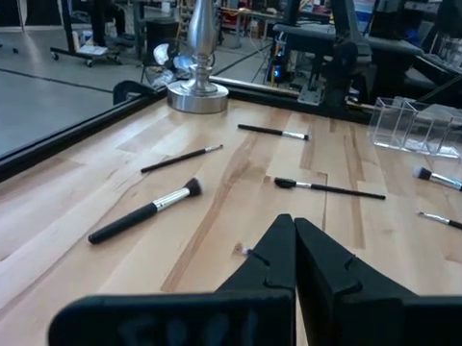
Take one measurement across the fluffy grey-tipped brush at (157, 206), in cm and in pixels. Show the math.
Actual size: about 11.3 cm
Edges: (92, 243), (199, 184)
Size in the image = sqrt((199 - 92)^2 + (243 - 184)^2) = 122 px
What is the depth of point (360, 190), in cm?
37.9
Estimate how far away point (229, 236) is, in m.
0.287
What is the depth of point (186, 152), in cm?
40.0
